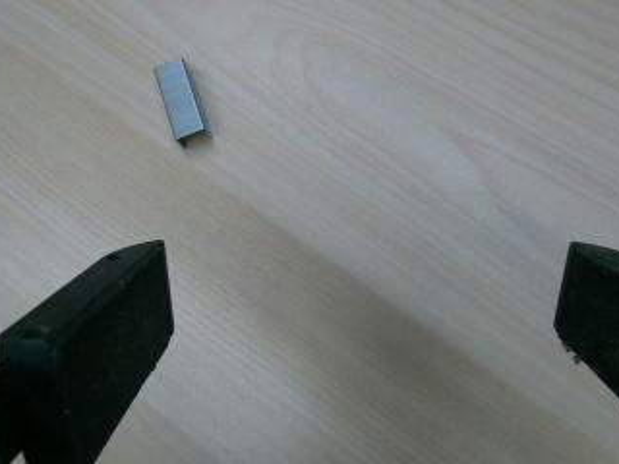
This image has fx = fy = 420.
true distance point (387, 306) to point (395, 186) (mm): 46
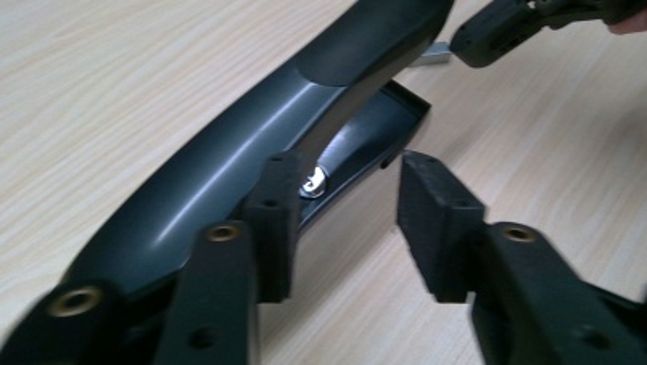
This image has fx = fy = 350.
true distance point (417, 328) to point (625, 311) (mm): 121
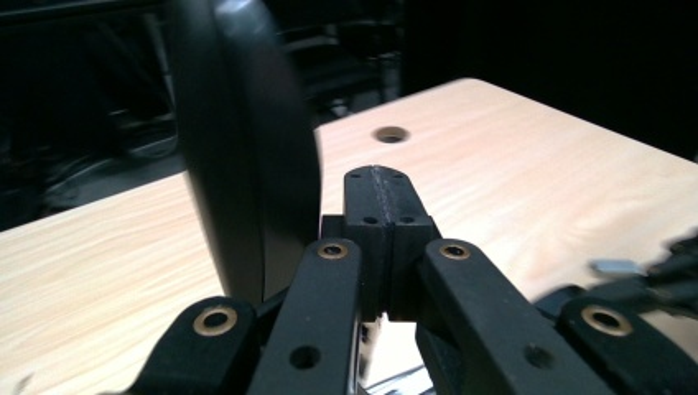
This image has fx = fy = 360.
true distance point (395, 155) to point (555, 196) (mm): 193
